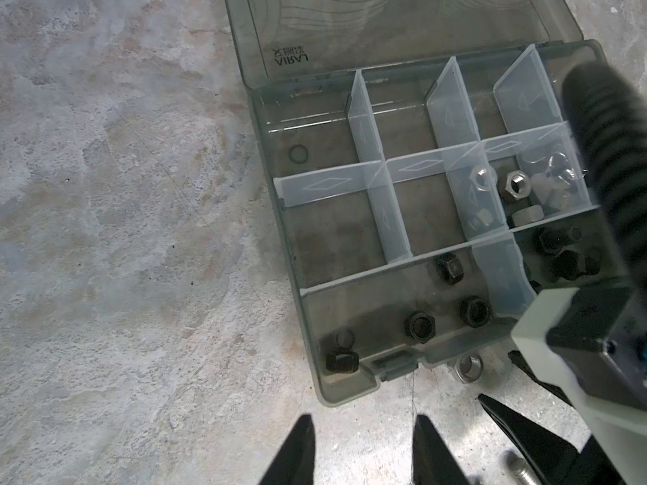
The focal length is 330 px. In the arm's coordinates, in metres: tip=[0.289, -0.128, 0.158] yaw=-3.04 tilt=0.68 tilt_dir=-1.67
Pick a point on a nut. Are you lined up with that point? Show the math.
Nut: pixel (448, 265)
Going straight down, the gripper lands at: (328, 364)
Error right in the image ≈ 0.090 m
Error up in the image ≈ 0.065 m
Image right, in the arm's axes = (cos(yaw), sin(yaw)) = (cos(-3.04), sin(-3.04)) = (-0.995, -0.101)
Image up, in the arm's axes = (-sin(yaw), cos(yaw)) = (0.101, -0.995)
Move = error right × image right + error up × image up = 0.090 × (-0.995, -0.101) + 0.065 × (0.101, -0.995) = (-0.083, -0.074) m
Goal = tip + move = (0.289, -0.128) + (-0.083, -0.074) = (0.206, -0.202) m
Distance to move = √((-0.083)² + (-0.074)²) = 0.111 m
Lined up (within 0.02 m)? 0.111 ≥ 0.02, so no
